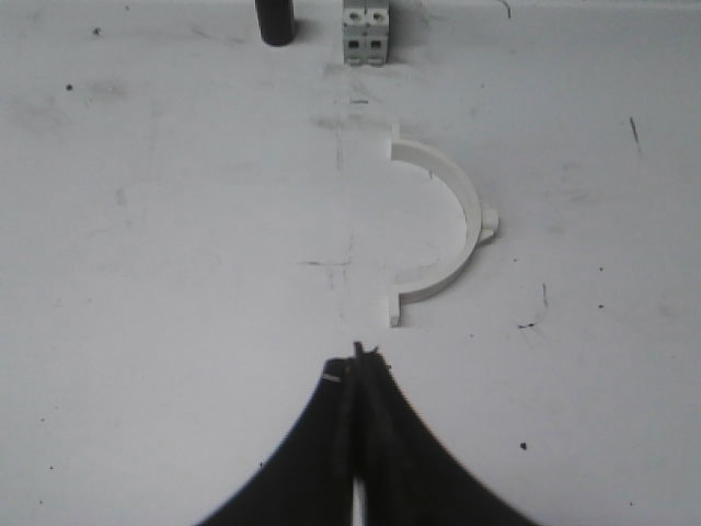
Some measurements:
From the look of it, the point at [590, 254] is 0.37 metres from the camera.
The distance separating the point at [665, 444] and the point at [238, 90] is roughly 0.38 metres.
The camera is separated from the point at [627, 199] by 0.39 metres.
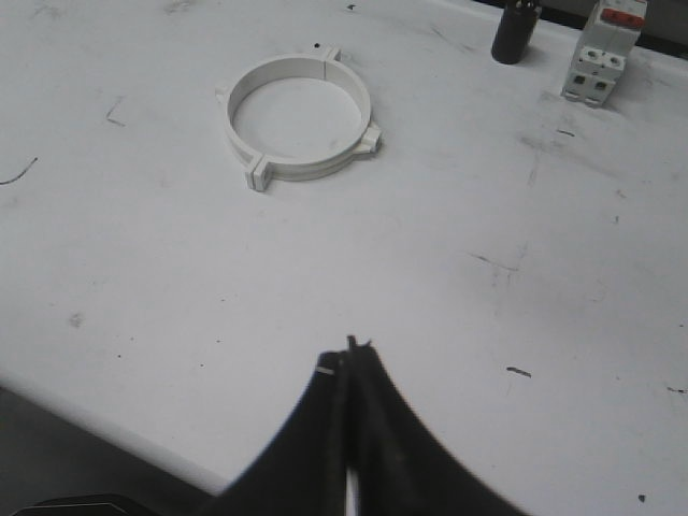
From the look of it, the point at [463, 59] is 0.49 metres from the camera.
The distance separating the point at [209, 95] and the point at [639, 332] is roughly 0.38 metres.
The camera is separated from the point at [425, 145] by 0.44 metres.
